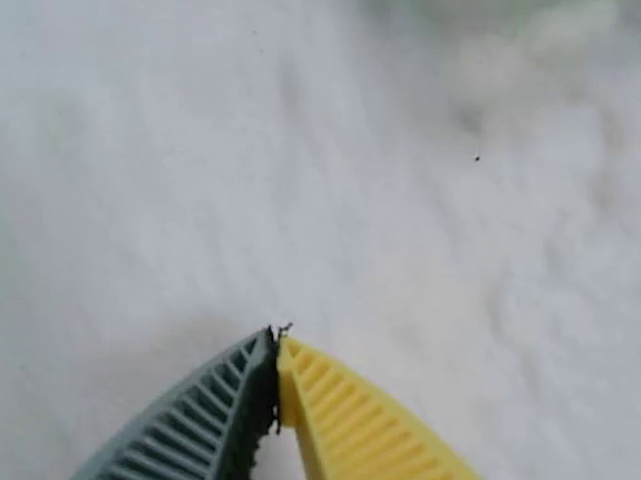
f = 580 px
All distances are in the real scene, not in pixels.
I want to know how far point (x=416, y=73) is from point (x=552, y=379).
0.081 m
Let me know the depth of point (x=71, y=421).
0.147 m
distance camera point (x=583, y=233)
0.138 m
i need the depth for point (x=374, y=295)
0.142 m
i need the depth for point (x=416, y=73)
0.150 m
